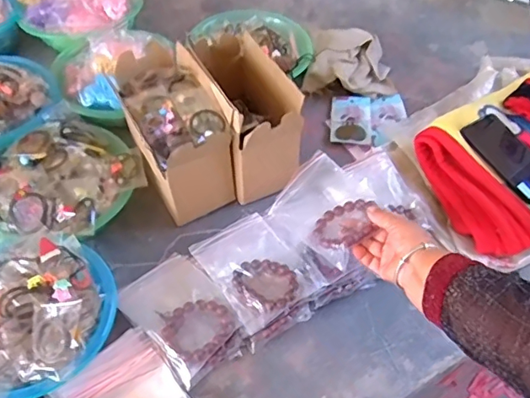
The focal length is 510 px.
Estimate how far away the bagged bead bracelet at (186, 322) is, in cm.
69.0
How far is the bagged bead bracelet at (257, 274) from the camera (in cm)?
72.6
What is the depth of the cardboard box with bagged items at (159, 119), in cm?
80.7
